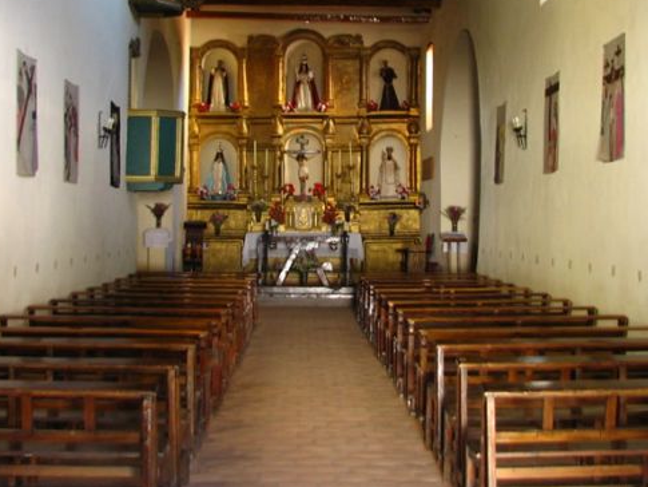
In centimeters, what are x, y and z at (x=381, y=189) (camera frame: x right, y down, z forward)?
(132, -125, 1941)

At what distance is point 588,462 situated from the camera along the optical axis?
4802 millimetres

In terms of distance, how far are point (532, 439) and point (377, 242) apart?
49.0 feet

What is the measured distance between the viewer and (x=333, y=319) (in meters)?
12.2

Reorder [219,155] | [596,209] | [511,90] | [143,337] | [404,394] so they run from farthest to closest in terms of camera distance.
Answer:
[219,155] → [511,90] → [596,209] → [404,394] → [143,337]

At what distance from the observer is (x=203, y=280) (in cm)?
1146

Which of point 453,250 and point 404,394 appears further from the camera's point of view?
point 453,250

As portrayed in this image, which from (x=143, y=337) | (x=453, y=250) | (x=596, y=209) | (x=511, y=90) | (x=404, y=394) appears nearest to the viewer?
(x=143, y=337)

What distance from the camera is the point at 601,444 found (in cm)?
437

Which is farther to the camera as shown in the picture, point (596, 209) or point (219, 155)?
point (219, 155)

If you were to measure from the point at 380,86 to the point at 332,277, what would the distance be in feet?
18.4

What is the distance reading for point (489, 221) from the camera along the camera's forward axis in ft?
43.8

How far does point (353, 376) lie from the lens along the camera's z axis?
7.94 meters

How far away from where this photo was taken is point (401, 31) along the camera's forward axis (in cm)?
1979

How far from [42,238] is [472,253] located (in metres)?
9.89

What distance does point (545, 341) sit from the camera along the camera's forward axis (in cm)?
545

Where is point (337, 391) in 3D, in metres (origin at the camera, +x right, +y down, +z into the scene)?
(0.11, 1.25, 7.30)

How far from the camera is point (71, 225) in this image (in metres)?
9.65

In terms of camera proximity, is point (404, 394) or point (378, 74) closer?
point (404, 394)

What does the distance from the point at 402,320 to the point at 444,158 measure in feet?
33.4

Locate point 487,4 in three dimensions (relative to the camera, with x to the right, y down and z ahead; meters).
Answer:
(2.61, -3.82, 13.37)

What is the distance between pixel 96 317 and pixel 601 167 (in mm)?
4906

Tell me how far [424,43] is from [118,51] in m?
9.36
